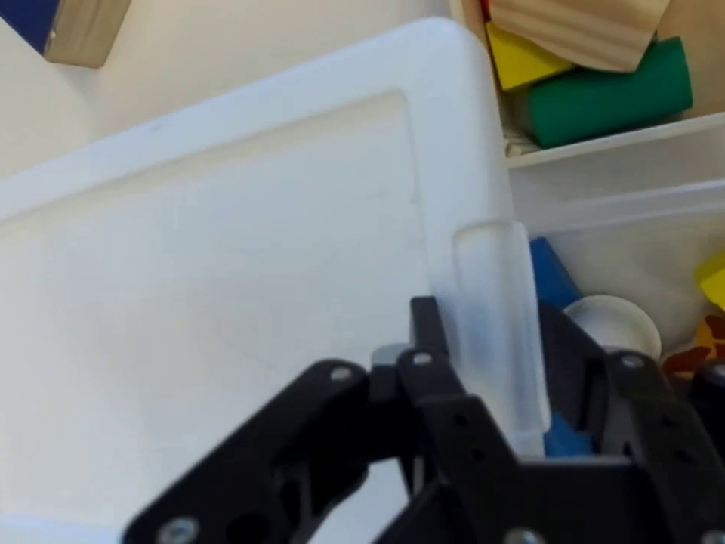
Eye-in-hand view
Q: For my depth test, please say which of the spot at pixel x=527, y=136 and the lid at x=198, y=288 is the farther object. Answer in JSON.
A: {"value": "spot at pixel x=527, y=136"}
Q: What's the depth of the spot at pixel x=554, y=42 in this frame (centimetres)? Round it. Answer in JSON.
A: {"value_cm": 22}
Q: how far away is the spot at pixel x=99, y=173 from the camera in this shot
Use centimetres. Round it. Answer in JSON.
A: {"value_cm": 22}
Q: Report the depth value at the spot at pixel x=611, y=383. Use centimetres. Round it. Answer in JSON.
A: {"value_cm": 12}
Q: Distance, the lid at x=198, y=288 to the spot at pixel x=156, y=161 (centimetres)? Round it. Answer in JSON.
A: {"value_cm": 5}
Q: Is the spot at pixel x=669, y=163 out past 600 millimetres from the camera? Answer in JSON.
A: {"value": false}
